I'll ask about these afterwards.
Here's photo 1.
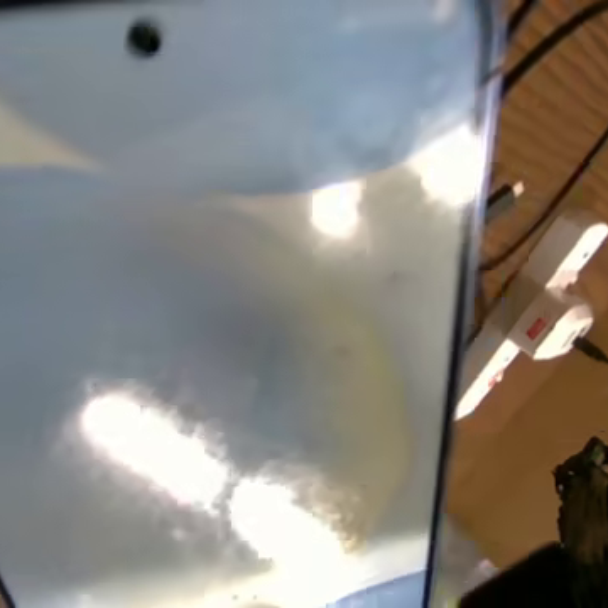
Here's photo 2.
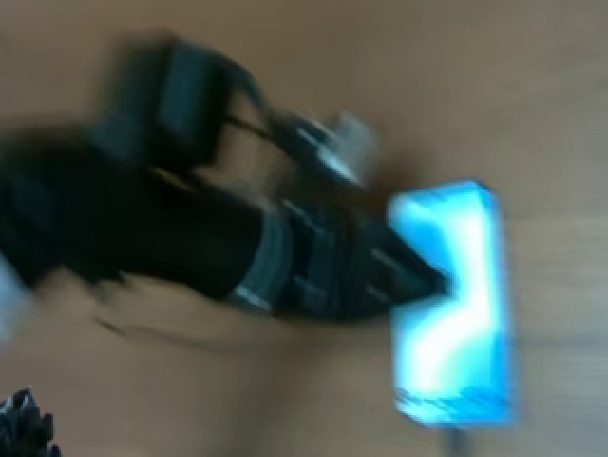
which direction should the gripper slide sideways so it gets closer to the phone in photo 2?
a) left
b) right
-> b
